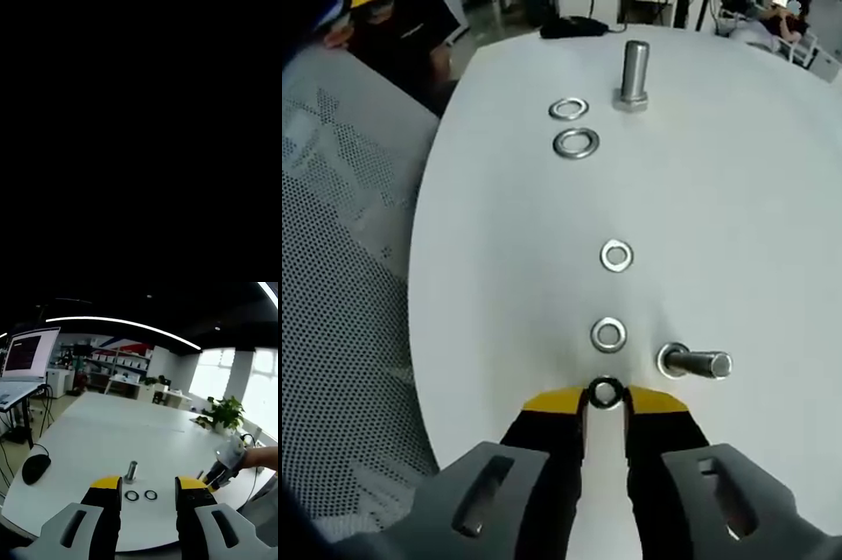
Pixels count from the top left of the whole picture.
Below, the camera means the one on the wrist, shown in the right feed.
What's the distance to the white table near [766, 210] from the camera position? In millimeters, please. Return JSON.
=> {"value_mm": 133}
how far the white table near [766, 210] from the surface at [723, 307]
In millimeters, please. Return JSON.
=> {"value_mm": 92}
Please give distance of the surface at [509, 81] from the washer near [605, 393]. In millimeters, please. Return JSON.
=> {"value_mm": 328}
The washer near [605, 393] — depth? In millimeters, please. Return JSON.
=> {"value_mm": 120}
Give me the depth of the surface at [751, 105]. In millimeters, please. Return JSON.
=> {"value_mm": 168}
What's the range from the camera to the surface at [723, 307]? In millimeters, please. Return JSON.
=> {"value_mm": 122}
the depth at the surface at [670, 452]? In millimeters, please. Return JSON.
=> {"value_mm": 57}
